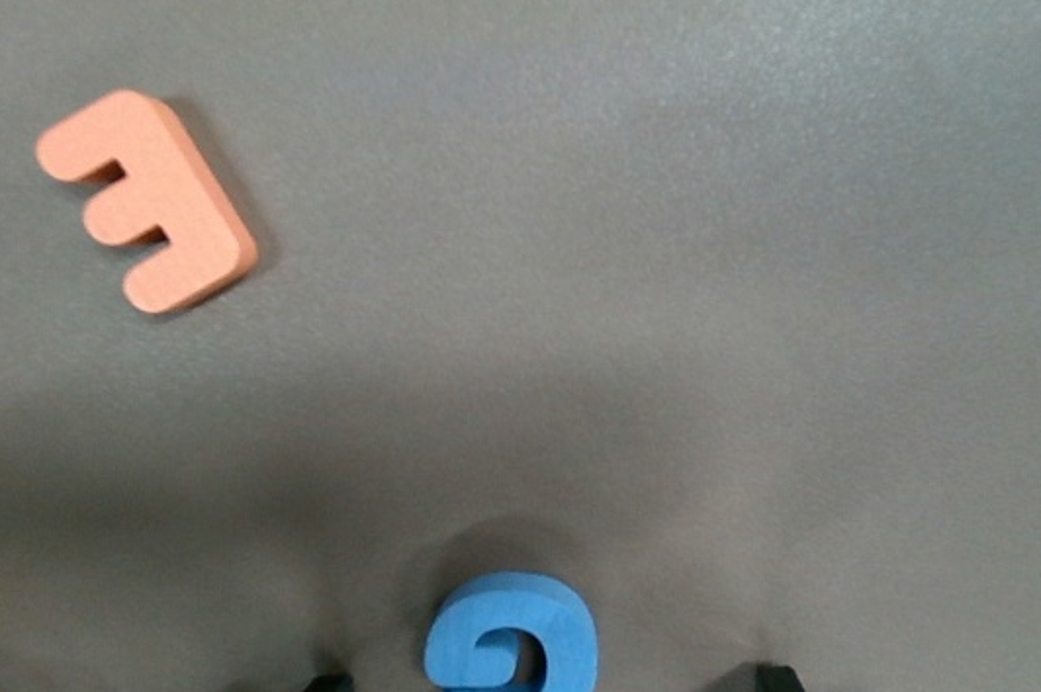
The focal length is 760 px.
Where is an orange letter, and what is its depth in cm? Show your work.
Location: (167, 194)
Opposite edges: (94, 235), (204, 164)
Size in pixels = √((204 - 94)² + (235 - 164)²) = 131 px
Real size ≈ 2.1 cm
Distance from the camera = focal length × real size / size in pixels = 760 × 2.1 / 131 = 12.2 cm
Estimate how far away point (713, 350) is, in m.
0.13
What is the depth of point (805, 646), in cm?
14.5
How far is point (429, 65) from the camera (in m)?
0.12
